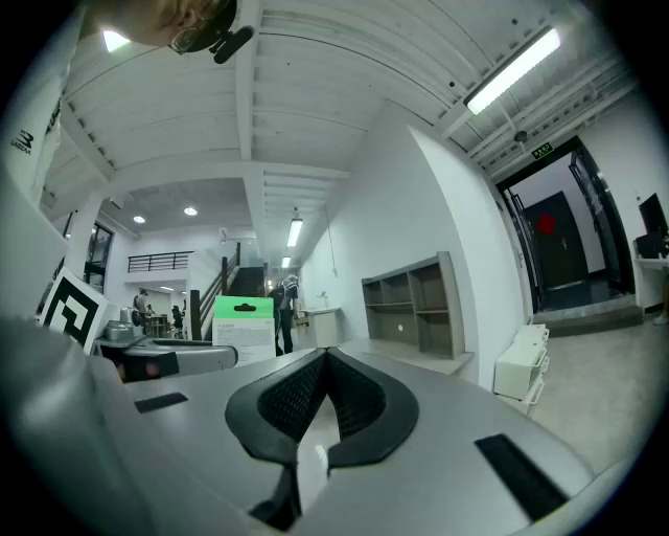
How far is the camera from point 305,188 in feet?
7.22

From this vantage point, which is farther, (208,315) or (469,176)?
(208,315)

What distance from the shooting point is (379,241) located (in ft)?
4.58

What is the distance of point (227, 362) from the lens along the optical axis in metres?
0.13

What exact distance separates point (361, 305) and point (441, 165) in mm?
1512

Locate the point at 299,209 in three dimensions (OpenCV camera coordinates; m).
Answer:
(-0.620, -1.062, 2.657)

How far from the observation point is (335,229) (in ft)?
7.51

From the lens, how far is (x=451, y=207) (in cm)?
78.1

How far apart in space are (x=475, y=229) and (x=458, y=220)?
23.3 centimetres

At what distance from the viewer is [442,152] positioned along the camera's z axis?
1.04 m

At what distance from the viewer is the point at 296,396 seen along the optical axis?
70 millimetres

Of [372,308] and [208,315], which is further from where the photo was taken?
[208,315]

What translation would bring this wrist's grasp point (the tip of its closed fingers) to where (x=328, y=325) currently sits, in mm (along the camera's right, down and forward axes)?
(-64, 619, 1760)

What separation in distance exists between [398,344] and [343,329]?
3.775ft

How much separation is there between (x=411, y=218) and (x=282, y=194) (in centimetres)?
194.1

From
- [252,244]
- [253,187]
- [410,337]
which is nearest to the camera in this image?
[410,337]

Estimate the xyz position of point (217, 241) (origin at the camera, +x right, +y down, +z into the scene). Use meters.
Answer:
(-3.458, -0.851, 4.033)

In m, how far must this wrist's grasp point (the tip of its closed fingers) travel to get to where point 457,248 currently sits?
0.96

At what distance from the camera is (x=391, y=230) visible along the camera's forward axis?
1248 millimetres

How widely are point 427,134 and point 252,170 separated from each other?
70.02 inches

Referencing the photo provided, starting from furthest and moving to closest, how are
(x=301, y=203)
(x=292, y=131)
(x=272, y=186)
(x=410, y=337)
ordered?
(x=301, y=203) → (x=272, y=186) → (x=292, y=131) → (x=410, y=337)

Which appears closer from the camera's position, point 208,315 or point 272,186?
point 272,186

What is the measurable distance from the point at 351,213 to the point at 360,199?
222mm

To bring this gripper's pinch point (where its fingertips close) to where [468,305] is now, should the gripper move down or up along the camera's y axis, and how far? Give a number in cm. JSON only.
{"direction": "down", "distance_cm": 13.8}

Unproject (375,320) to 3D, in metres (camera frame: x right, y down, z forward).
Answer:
(0.394, 0.486, 1.445)

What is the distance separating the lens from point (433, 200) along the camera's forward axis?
2.824 ft

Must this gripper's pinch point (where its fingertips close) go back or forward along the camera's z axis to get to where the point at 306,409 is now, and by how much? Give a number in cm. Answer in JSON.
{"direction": "back", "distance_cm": 3.1}
